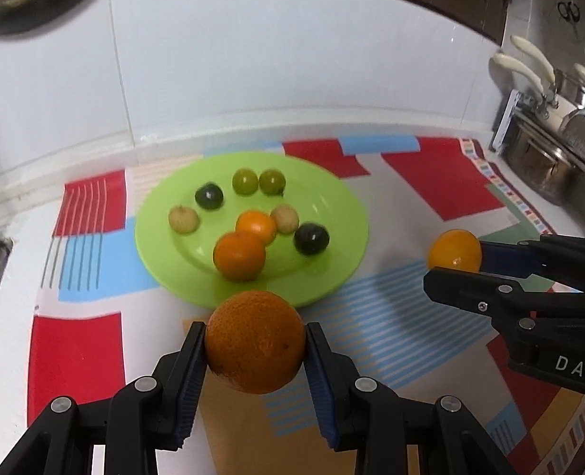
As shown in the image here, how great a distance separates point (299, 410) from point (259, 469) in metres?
0.05

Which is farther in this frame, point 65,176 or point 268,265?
point 65,176

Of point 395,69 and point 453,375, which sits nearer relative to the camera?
point 453,375

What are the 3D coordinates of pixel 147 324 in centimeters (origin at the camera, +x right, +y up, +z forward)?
(-10.9, -6.6, 19.6)

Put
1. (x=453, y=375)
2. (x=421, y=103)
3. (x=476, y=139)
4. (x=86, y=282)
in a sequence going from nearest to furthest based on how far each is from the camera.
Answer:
(x=453, y=375) → (x=86, y=282) → (x=421, y=103) → (x=476, y=139)

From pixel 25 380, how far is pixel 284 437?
7.62 inches

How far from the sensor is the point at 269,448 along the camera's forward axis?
0.478ft

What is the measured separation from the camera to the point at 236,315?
9.5cm

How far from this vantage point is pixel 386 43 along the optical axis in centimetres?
33.7

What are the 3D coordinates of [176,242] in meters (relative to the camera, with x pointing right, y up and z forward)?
(-0.102, -0.004, 0.245)

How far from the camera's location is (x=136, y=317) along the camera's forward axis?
19.8 centimetres

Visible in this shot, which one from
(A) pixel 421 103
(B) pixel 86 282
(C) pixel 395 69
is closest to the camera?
(B) pixel 86 282

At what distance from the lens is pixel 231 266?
20.9cm

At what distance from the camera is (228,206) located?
293 millimetres

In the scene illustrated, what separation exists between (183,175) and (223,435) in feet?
0.86

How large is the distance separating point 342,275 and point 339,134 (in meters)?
0.25

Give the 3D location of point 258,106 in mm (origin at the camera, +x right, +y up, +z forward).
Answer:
(-40, 170, 350)

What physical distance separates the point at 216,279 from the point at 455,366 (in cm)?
20.8

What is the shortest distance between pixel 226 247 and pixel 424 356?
0.18 meters

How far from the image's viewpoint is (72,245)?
0.23m

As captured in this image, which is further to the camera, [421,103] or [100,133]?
[421,103]

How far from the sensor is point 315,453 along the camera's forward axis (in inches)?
5.73

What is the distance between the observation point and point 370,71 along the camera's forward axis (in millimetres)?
364
